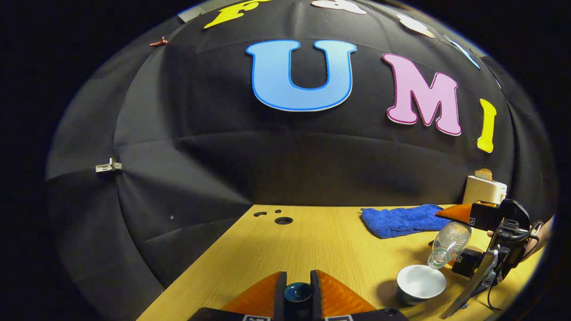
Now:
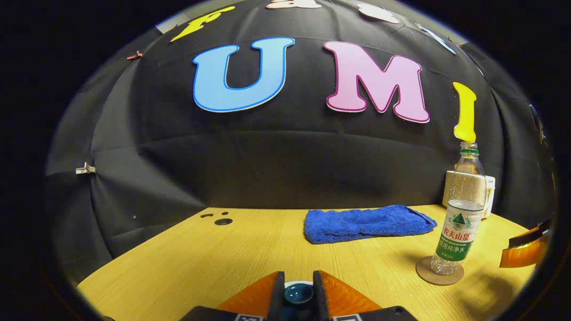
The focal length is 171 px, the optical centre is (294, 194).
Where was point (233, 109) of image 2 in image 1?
[302, 109]
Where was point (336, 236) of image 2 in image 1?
[398, 232]
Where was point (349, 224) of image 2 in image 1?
[404, 221]
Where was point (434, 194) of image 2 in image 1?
[457, 196]
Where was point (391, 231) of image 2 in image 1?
[435, 226]
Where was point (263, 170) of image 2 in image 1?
[324, 171]
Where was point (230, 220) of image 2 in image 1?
[290, 219]
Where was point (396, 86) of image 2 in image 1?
[439, 102]
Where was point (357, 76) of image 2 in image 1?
[411, 91]
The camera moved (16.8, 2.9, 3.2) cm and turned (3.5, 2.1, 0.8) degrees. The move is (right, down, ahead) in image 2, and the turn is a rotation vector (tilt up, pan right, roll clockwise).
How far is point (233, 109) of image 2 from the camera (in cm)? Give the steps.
Match in image 1: (302, 109)
Lens distortion: too large to triangulate
Estimated depth ≈ 40.3 cm
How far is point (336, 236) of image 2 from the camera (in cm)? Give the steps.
Match in image 1: (398, 232)
Lens distortion: too large to triangulate
Estimated depth ≈ 34.9 cm
